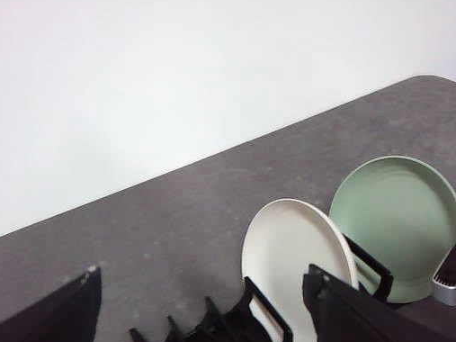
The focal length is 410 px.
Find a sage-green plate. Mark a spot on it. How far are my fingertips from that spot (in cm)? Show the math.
Where the fingertips would meet: at (203, 279), depth ~ 13.3 cm
Sage-green plate: at (393, 205), depth ~ 58.3 cm
Ahead = object depth - fingertip depth = 58.3 - 13.3 = 45.0 cm
Right of the fingertips ~ 27.0 cm
Down from the fingertips ~ -1.4 cm
Straight-line distance = sqrt(ahead**2 + right**2 + down**2) = sqrt(45.0**2 + 27.0**2 + (-1.4)**2) = 52.5 cm
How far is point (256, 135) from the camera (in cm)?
100.2
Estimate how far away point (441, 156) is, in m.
0.83
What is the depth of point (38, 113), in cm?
75.2
